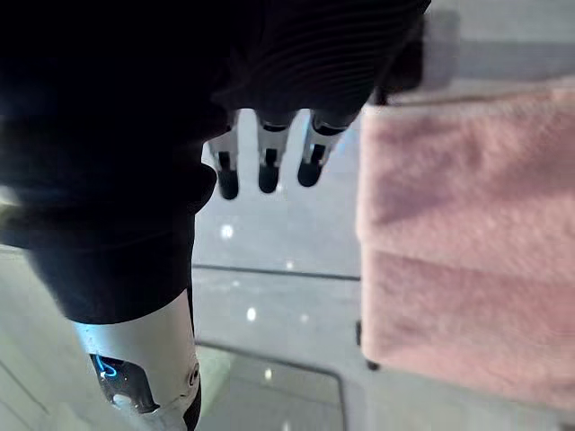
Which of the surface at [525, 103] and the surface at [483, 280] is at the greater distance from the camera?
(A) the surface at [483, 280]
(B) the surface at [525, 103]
(A)
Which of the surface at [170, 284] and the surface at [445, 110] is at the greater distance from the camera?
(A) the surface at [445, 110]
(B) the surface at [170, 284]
(A)
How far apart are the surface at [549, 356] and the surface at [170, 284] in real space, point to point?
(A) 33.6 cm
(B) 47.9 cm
(A)
